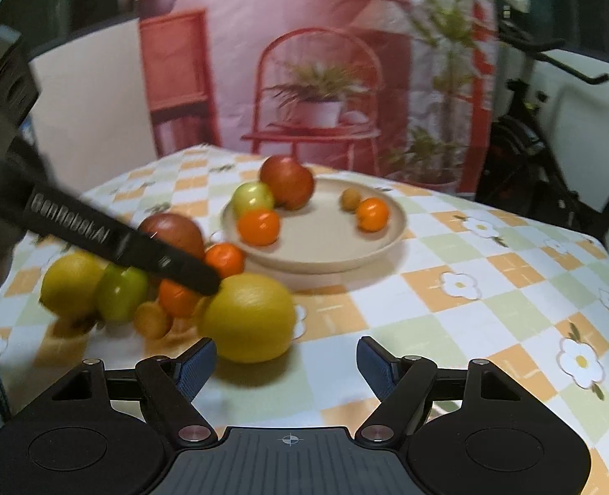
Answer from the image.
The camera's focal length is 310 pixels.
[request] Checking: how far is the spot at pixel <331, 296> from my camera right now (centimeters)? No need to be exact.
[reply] Estimated at 25 centimeters.
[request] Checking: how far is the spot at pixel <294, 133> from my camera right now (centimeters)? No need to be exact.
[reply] Estimated at 96 centimeters.
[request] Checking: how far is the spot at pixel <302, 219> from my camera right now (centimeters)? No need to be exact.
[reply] Estimated at 36 centimeters.
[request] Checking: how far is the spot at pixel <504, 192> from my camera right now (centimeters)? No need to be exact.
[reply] Estimated at 113 centimeters.
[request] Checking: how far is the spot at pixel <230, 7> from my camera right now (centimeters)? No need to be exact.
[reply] Estimated at 70 centimeters.
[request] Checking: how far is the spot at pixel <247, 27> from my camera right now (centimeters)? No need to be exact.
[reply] Estimated at 75 centimeters.
